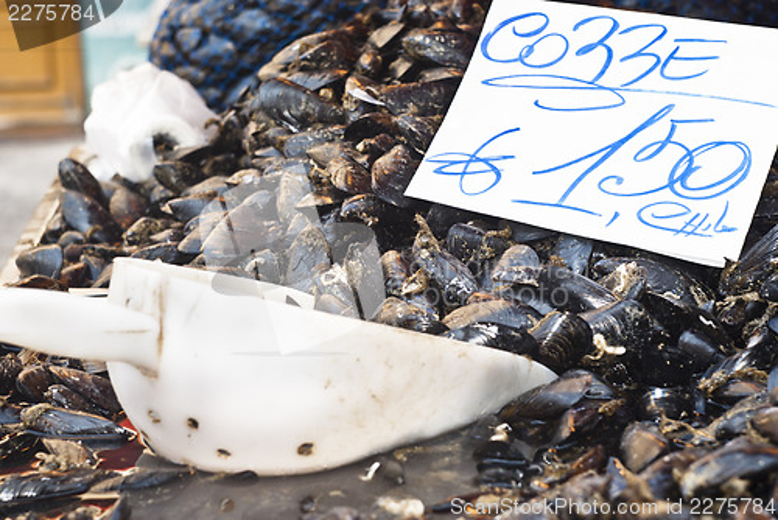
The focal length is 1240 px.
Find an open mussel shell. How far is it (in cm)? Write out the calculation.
Pixel: (562, 340)
Edges: (534, 357), (587, 324)
Size in the image = √((587 - 534)² + (357 - 324)²) = 62 px
Physical size ≈ 3.4 cm
Depth = focal length × physical size / size in the image = 1240 × 3.4 / 62 = 68.0 cm
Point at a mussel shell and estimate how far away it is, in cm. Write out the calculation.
Pixel: (662, 279)
Edges: (599, 260), (711, 296)
Size in the image = √((711 - 599)² + (296 - 260)²) = 118 px
Physical size ≈ 7.0 cm
Depth = focal length × physical size / size in the image = 1240 × 7.0 / 118 = 73.6 cm
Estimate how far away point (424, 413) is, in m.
0.667
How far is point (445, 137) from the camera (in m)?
0.839
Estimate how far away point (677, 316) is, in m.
0.707
